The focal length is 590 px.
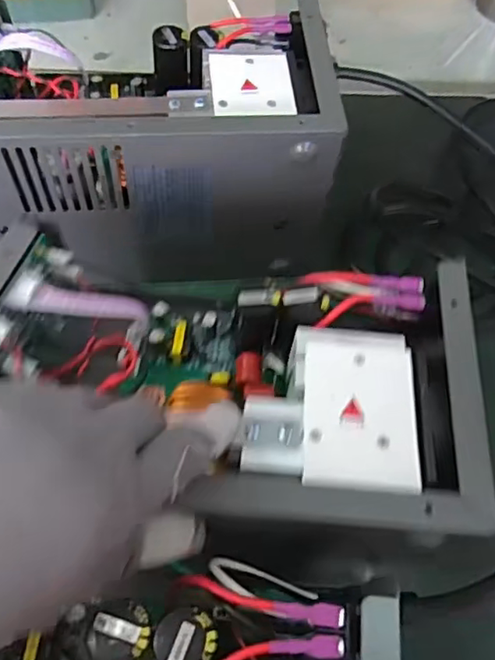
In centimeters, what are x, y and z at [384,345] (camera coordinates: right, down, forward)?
(6.8, 0.8, 29.2)

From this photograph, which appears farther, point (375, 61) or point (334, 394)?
point (375, 61)

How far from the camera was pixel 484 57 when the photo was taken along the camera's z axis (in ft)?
2.318

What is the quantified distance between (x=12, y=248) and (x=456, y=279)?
0.735 ft

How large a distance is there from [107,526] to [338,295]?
0.573ft

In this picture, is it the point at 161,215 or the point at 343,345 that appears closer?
the point at 343,345

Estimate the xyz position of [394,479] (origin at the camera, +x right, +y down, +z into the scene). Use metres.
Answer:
(0.064, 0.065, 0.258)

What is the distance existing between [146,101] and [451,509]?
0.937 feet

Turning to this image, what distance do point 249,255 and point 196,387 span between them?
0.163 m

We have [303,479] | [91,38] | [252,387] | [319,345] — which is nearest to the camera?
[303,479]

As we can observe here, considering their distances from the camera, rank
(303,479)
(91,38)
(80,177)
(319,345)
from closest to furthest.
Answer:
1. (303,479)
2. (319,345)
3. (80,177)
4. (91,38)

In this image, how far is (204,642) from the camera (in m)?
0.231

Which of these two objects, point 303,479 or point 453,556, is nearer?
point 303,479

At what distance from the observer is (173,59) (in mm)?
421

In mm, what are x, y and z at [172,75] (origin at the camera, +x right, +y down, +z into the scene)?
(-55, -187, 427)

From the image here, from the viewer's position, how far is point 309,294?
12.22 inches

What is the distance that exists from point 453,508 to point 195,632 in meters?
0.114

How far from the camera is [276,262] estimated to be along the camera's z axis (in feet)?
1.509

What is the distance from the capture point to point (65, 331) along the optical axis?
1.161ft

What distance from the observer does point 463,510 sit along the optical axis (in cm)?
24.4

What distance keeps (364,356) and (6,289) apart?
0.176m

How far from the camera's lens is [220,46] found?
1.321 ft

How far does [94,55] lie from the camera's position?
1.983 ft
